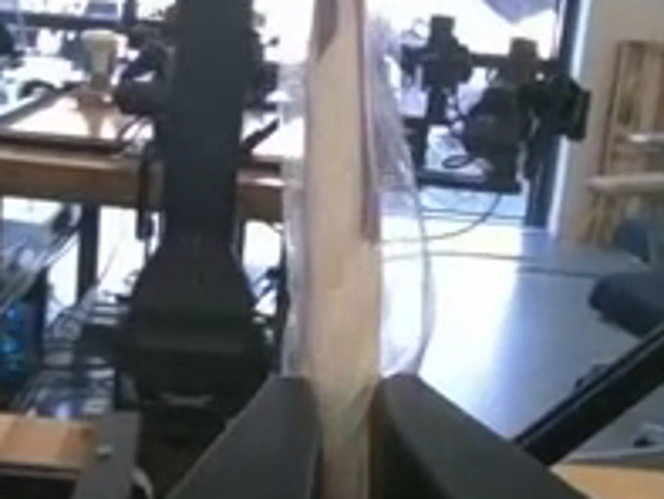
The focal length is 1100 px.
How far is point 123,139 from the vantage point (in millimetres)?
2072

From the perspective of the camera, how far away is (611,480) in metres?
0.80

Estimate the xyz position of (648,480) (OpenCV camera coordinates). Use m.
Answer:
(0.228, 0.167, 0.817)

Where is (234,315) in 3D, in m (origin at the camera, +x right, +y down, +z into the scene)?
(-0.055, 0.036, 0.602)

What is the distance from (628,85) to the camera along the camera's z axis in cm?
480.9

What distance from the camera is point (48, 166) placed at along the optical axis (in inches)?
72.65

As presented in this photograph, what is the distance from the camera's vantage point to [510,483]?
3.20 inches

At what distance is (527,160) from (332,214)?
1.87 m

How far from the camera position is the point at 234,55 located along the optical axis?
1.906 ft

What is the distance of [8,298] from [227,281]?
182.5cm

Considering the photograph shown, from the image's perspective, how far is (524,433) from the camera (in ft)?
2.12

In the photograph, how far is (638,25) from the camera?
4724 millimetres

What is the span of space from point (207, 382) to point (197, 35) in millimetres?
192

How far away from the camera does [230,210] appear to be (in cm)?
60.4

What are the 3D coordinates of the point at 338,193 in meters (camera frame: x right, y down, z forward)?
(0.000, -0.006, 0.122)

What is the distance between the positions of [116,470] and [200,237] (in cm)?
17.5
